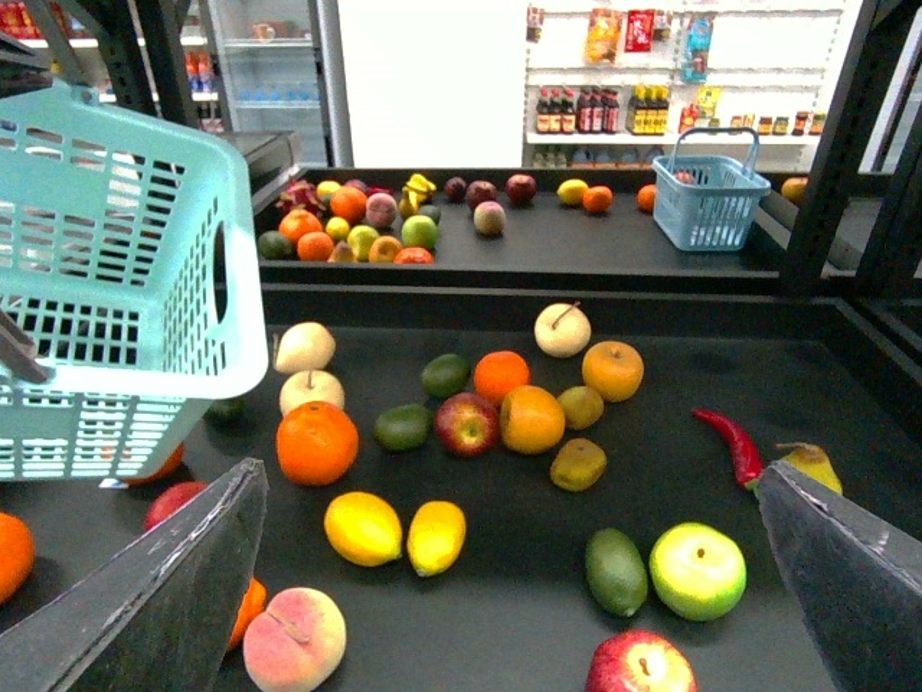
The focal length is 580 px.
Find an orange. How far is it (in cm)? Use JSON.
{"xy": [319, 443], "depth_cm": 65.9}
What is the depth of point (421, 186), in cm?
164.2
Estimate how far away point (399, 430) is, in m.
0.74
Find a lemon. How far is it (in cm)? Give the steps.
Pixel: (435, 538)
Endpoints: (436, 500), (436, 574)
Size in pixels = 574 - 500 = 74 px
Actual size ≈ 7.5 cm
Depth = focal length · actual size / size in pixels = 580 · 7.5 / 74 = 58.8 cm
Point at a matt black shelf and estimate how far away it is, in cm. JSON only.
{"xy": [504, 622], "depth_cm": 54.4}
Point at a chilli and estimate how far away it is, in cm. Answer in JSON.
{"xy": [744, 451], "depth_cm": 71.9}
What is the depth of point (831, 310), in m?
0.96
